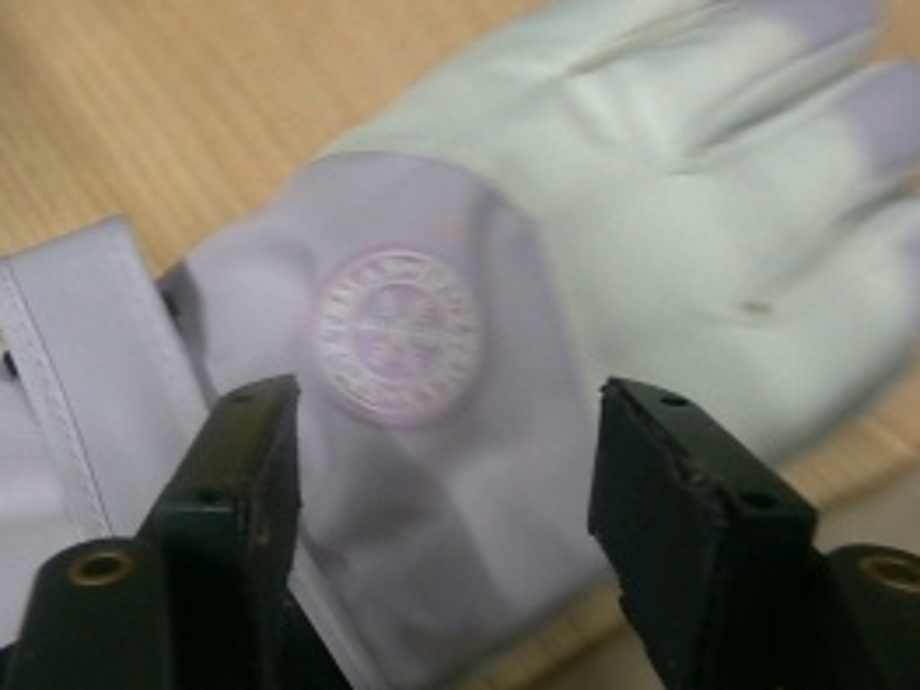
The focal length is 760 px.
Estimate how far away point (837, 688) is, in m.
0.062
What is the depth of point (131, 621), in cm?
5.7
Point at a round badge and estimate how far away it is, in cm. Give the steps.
Location: (397, 341)
Edge pixels: (316, 337), (480, 337)
Size in the image = 480 − 316 = 164 px
Physical size ≈ 2.4 cm
Depth = focal length × physical size / size in the image = 760 × 2.4 / 164 = 11.1 cm
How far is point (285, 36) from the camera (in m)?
0.231
